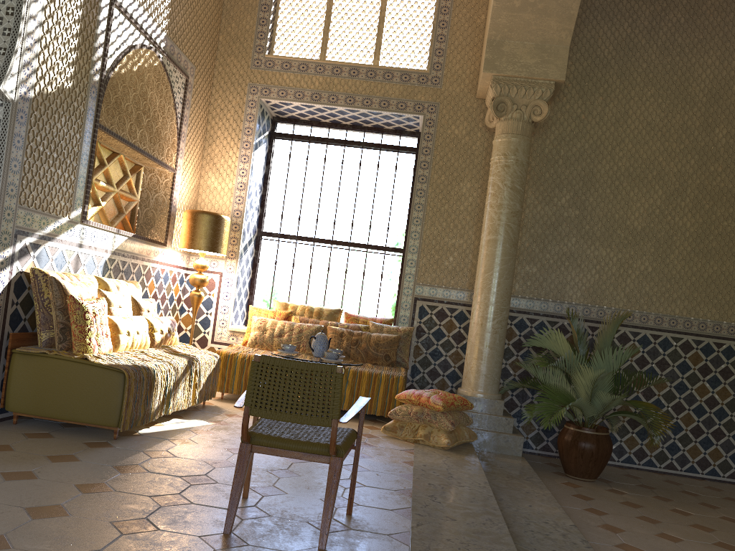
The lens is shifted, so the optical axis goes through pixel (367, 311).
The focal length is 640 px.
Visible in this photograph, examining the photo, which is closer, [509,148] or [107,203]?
[107,203]

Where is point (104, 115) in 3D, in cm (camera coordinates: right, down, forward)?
(-314, -234, 760)

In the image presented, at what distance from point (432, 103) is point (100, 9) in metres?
5.32

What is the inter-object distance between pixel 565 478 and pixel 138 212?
727 centimetres

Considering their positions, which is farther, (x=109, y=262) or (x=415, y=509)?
(x=109, y=262)

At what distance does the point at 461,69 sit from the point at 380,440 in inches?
250

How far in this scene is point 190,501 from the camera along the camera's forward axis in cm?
478

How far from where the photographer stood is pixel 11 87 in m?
5.94

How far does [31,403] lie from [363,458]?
11.1 ft

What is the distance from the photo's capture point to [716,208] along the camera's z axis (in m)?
10.2

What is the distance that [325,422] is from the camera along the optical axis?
13.8 feet

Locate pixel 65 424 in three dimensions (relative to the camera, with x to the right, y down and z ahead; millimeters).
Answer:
(-3171, 1192, 6678)

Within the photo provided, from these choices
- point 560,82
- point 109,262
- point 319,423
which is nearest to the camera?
point 319,423

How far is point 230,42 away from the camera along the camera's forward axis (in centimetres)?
1091

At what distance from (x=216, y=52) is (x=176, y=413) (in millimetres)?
6425

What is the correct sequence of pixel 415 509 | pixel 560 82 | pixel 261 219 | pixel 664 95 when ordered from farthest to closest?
pixel 261 219
pixel 664 95
pixel 560 82
pixel 415 509

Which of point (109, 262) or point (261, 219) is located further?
point (261, 219)

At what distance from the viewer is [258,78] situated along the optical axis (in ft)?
35.6

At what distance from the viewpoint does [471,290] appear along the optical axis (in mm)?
10510

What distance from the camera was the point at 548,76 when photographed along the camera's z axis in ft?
30.7

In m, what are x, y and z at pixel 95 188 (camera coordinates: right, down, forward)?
(-3.46, -1.56, 8.08)

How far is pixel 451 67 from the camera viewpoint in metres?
10.6

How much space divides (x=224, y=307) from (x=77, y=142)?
4238mm
